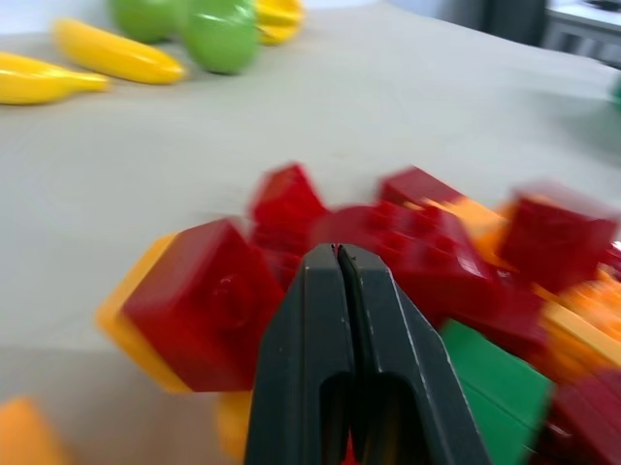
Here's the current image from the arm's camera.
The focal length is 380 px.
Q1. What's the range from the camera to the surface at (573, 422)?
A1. around 3.9 inches

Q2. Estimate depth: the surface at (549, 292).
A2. around 5.3 inches

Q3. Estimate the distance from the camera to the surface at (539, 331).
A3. around 4.6 inches

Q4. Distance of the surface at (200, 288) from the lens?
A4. around 3.9 inches

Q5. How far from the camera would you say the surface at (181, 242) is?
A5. around 4.6 inches

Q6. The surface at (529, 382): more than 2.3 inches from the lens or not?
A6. yes

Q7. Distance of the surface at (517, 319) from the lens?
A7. around 4.7 inches

